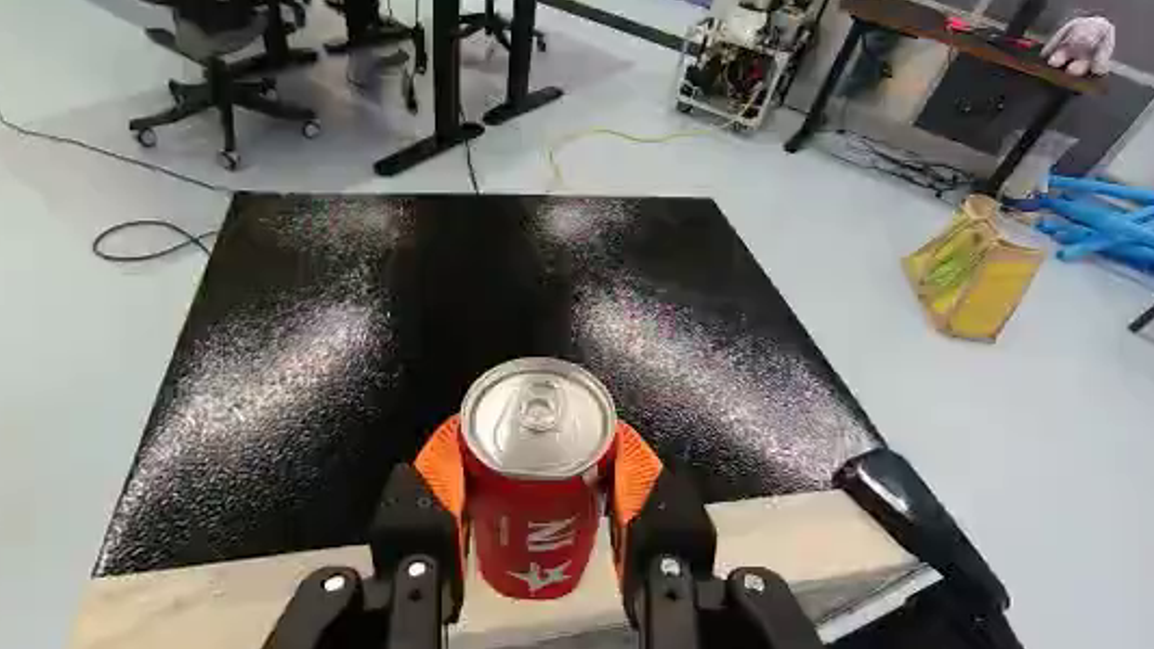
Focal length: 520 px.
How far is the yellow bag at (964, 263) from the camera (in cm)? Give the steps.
Physical size ≈ 38.0 cm
Edges: (938, 236), (1012, 312)
Size in pixels = √((1012 − 938)² + (312 − 236)²) = 106 px
Depth = focal length × physical size / size in pixels = 520 × 38.0 / 106 = 186.4 cm
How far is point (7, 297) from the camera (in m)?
1.320
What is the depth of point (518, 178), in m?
2.098
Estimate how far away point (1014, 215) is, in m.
2.490
